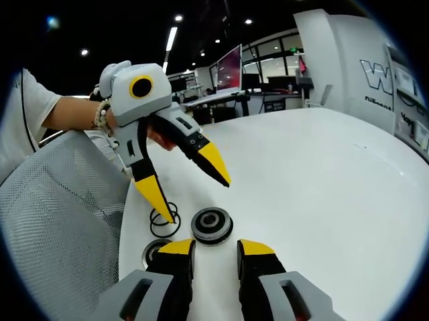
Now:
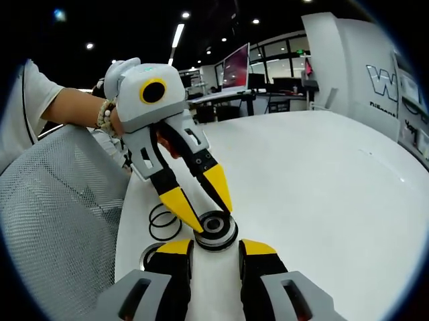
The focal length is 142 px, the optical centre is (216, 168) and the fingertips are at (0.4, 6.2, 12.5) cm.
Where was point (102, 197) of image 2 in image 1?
[103, 200]
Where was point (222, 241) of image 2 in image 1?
[218, 234]
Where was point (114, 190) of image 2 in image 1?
[115, 193]
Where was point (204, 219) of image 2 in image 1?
[200, 215]
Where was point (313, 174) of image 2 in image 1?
[307, 170]
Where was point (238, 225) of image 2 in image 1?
[233, 220]
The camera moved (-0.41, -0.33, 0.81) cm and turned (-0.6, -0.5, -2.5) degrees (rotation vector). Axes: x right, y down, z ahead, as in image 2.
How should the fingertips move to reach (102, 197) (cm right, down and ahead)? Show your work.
Match in image 1: (103, 200)
Lens distortion: too large to triangulate
Estimated depth ≈ 18.3 cm
Right of the camera ≈ -19.8 cm
Down from the camera ≈ 5.0 cm
Offset = (right, down, depth) − fingertips = (-19.8, 5.0, 18.3) − (0.4, 6.2, 12.5) = (-20.2, -1.2, 5.8) cm
Would closing now pinch that exact spot? no
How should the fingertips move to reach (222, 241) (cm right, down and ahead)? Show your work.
Match in image 1: (218, 234)
Lens distortion: small
Without the rotation = (218, 234) rotated by (0.6, 0.5, 2.5) degrees = (216, 232)
Shift in y = 232 − 241 = -9 px, too small to triangulate
Estimated depth ≈ 11.5 cm
Right of the camera ≈ 0.6 cm
Down from the camera ≈ 6.5 cm
Offset = (right, down, depth) − fingertips = (0.6, 6.5, 11.5) − (0.4, 6.2, 12.5) = (0.2, 0.3, -1.0) cm
Would closing now pinch that exact spot? yes
